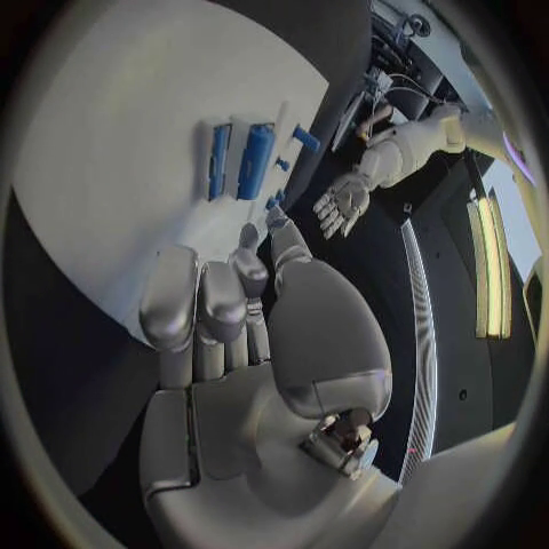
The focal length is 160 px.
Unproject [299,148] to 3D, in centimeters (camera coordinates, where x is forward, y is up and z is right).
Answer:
(29.0, 21.8, 6.0)

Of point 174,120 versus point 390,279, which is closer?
point 174,120

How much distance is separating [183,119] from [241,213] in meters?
0.160

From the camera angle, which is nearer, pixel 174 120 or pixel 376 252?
pixel 174 120

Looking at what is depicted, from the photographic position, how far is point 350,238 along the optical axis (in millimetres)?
1294

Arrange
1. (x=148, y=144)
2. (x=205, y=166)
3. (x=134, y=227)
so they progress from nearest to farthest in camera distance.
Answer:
(x=148, y=144) < (x=134, y=227) < (x=205, y=166)

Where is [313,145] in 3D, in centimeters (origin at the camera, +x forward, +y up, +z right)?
(19.9, 15.5, 6.4)

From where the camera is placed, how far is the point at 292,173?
0.367m

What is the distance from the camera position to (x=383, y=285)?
4.172ft

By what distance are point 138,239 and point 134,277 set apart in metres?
0.030

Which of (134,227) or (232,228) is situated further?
(232,228)

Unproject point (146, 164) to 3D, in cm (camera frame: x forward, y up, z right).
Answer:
(6.7, 5.3, -7.6)

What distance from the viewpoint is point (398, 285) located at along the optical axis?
1397 mm

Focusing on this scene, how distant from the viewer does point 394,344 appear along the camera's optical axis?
3.500ft

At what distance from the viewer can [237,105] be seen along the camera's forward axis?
9.9 cm

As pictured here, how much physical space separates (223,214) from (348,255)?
1239 mm

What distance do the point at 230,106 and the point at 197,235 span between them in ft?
0.357

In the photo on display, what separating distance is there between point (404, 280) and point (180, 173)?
2225 mm

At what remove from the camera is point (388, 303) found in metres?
1.211

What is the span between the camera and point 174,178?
0.093 m

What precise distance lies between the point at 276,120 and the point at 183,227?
0.151 meters

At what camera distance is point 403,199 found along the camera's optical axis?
186.3 centimetres

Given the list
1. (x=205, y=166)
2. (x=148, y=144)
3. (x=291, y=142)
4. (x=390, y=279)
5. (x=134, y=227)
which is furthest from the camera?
(x=390, y=279)
